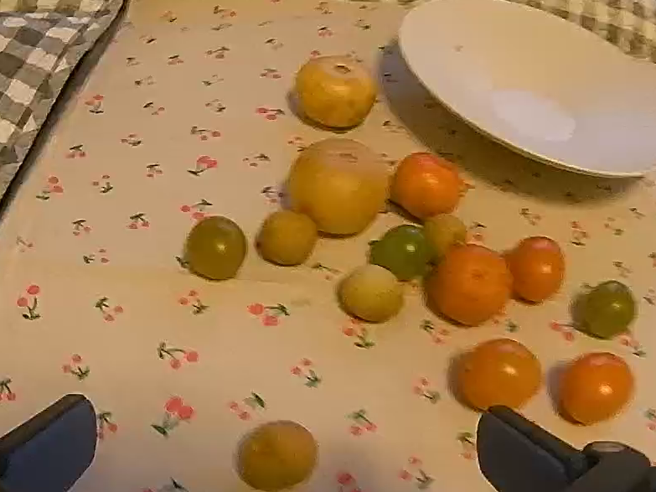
### What width must the gripper clear to close on the yellow-green round fruit seen at (287, 235)? Answer in mm.
27 millimetres

### quick check: the yellow-green round fruit seen at (287, 235) or the white plate seen at (520, 73) closer to cam?
The yellow-green round fruit

### distance the white plate seen at (520, 73) and the yellow-green round fruit seen at (287, 235)
Answer in mm.
265 millimetres

